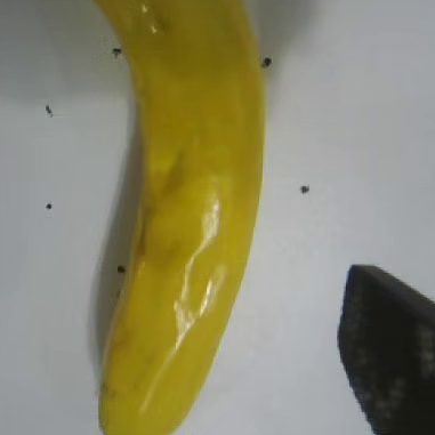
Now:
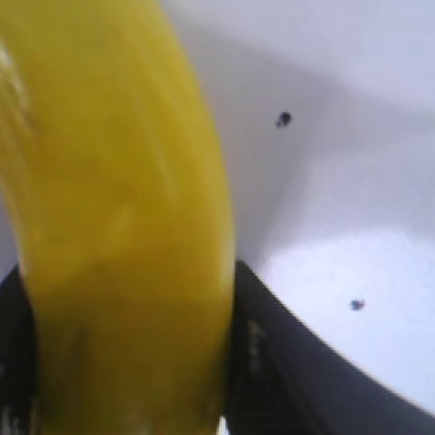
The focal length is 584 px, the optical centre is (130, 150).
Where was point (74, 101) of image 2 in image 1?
[144, 29]
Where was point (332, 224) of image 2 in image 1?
[293, 136]
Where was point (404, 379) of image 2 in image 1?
[336, 250]
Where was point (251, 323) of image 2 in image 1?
on the gripper
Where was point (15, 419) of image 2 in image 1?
on the gripper
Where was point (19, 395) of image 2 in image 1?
on the gripper
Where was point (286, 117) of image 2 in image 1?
[268, 61]
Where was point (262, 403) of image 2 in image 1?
on the gripper
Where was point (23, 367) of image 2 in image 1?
on the gripper
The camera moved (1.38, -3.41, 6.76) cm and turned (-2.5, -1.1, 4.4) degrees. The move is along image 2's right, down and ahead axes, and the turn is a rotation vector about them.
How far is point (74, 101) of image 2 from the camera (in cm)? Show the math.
In image 1: (144, 29)
Lens distortion: small
Corrected for the turn = (144, 29) rotated by (2.5, 1.1, -4.4) degrees = (145, 1)
Disparity in y = 1 − 101 = -100 px
Pixels from centre = 1 − 150 = -149 px
Depth = (focal length × move down − pixels from centre × move ahead) / disparity = (584 × (-3.41) − (-149) × 6.76) / (-100) = (-1991.44 − (-1007.24)) / (-100) = -984.2 / (-100) = 9.8 cm
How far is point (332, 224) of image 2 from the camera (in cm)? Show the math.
In image 1: (293, 136)
Lens distortion: small
Corrected for the turn = (293, 136) rotated by (2.5, 1.1, -4.4) degrees = (303, 97)
Disparity in y = 97 − 224 = -127 px
Pixels from centre = 97 − 150 = -53 px
Depth = (focal length × move down − pixels from centre × move ahead) / disparity = (584 × (-3.41) − (-53) × 6.76) / (-127) = (-1991.44 − (-358.28)) / (-127) = -1633.16 / (-127) = 12.9 cm
